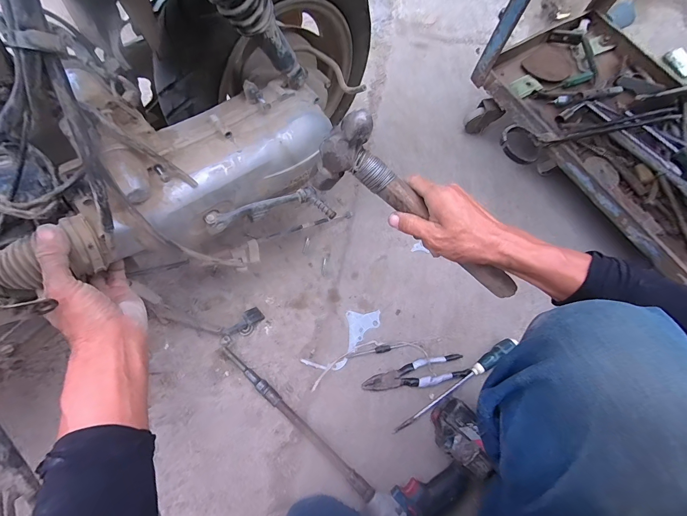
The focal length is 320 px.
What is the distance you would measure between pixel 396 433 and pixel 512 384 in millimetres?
383

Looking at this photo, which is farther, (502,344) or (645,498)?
(502,344)

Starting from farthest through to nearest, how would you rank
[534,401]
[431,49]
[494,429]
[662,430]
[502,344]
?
1. [431,49]
2. [502,344]
3. [494,429]
4. [534,401]
5. [662,430]

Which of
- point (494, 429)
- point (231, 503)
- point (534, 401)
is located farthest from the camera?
point (231, 503)

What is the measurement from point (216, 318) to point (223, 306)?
27 millimetres

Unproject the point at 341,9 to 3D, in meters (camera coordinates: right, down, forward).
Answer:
(-0.003, -0.377, 0.480)

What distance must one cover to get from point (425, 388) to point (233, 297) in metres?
0.418

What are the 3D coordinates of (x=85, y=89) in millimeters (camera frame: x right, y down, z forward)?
(-298, -195, 365)

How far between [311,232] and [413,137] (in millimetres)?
356

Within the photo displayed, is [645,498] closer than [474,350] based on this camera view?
Yes

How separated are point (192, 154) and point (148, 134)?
0.054 metres

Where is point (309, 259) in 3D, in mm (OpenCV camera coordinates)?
(-72, 3, 677)

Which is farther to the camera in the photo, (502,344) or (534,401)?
(502,344)

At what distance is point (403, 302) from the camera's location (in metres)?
0.651

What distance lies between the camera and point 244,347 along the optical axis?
614 mm

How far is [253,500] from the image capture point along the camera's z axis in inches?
20.78

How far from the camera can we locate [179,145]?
38.7 centimetres

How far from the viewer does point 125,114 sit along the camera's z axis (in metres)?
0.363

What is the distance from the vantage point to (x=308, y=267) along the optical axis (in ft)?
2.203

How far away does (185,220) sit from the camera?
0.393 m

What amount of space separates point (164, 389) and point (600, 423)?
0.645 meters

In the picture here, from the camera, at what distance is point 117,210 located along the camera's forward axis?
13.75 inches

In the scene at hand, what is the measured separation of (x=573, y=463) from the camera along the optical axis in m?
0.234
